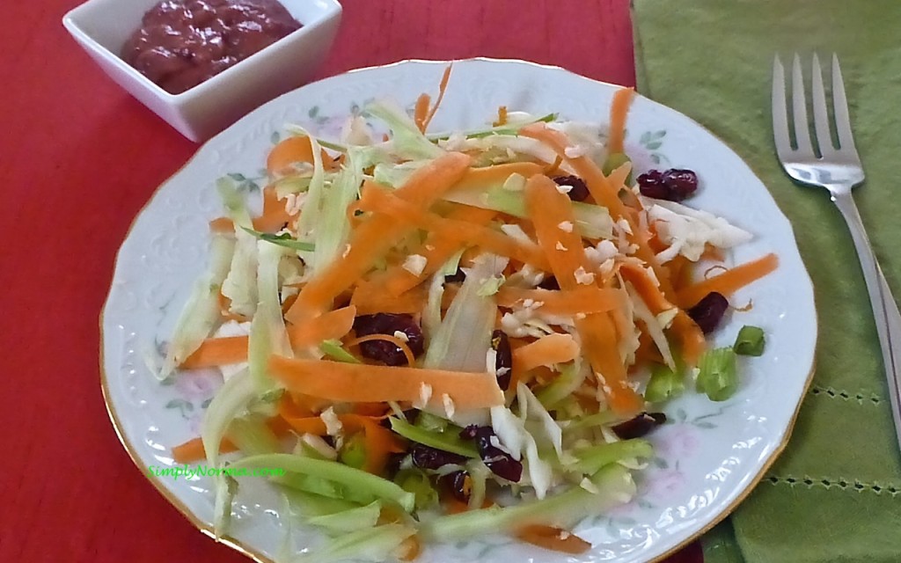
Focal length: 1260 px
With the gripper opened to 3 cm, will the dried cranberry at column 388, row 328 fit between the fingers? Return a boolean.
true
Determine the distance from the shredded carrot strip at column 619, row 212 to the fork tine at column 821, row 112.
10.8 cm
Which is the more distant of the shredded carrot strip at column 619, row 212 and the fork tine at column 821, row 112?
the fork tine
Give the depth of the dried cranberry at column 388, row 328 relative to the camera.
36.6 cm
